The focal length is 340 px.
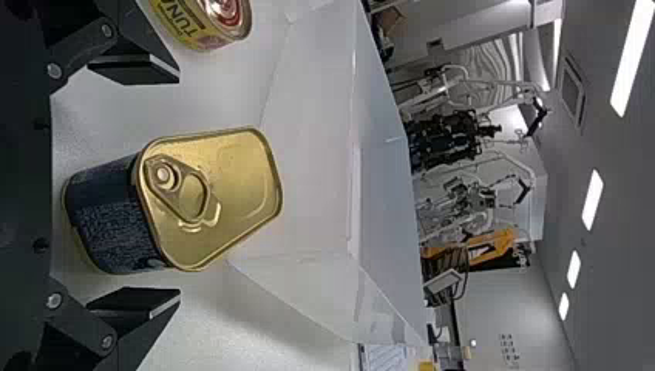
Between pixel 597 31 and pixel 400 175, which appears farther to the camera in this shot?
pixel 597 31

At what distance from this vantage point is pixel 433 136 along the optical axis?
2901mm

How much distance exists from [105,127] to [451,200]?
13.482ft

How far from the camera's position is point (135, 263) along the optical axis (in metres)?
0.133

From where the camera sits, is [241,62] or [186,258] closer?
[186,258]

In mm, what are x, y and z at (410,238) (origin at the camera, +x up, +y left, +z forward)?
(-75, -107, 461)

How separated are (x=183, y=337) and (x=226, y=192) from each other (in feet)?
0.279

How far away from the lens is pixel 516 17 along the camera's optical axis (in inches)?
170.78

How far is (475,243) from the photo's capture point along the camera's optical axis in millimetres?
4851

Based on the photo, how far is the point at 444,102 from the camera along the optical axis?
3.461m

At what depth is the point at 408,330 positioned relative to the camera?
0.307 meters

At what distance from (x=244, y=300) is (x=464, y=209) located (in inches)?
162.35

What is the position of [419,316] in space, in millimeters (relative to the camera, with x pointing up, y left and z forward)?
(-158, -104, 399)

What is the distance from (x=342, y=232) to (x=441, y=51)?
5158mm

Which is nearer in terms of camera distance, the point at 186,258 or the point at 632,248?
the point at 186,258

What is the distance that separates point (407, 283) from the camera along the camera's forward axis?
42.8cm

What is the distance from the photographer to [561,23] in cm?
423.4

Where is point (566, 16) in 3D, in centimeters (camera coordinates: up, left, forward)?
(206.0, -286.8, 407.1)

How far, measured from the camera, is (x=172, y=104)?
0.206m

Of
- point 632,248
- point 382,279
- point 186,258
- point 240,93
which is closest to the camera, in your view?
point 186,258

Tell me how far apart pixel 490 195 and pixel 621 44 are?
187.0 cm

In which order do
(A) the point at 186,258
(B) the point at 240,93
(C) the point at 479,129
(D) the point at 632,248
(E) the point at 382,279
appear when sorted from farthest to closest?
(D) the point at 632,248 > (C) the point at 479,129 > (E) the point at 382,279 > (B) the point at 240,93 > (A) the point at 186,258

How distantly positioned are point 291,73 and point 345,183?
16.9 cm
